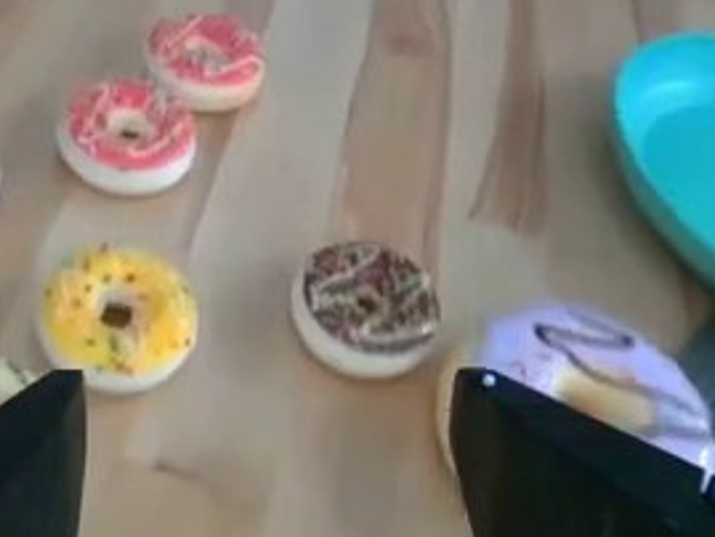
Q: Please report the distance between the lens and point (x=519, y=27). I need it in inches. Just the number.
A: 17.8
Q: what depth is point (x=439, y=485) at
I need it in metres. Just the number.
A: 0.267
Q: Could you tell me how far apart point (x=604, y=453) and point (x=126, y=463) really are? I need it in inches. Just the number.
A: 7.0
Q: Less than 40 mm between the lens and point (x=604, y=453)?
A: nope
